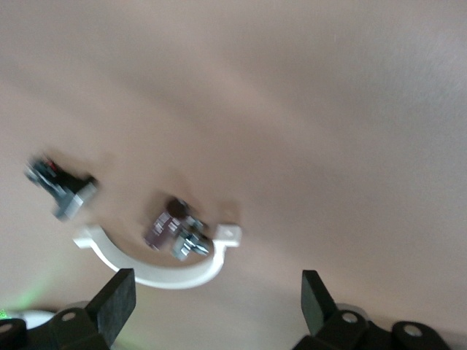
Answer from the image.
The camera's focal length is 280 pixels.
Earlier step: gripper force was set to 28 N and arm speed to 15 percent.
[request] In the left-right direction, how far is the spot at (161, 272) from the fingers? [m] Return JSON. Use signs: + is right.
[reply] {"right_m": -0.090}
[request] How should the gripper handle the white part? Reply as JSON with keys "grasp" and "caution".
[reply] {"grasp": "pinch the white part across its narrow width, near the middle", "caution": "avoid knocking the small shiny pieces next to it"}
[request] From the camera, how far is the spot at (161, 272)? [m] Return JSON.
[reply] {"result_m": 0.379}
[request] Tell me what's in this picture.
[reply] Two black gripper fingers reach in from the bottom over a smooth beige surface holding a white curved part and a few small dark and shiny pieces.
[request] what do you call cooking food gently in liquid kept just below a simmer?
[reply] Poaching
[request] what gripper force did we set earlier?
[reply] The gripper force was set to 28 N.
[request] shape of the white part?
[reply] A shallow U-shaped arc
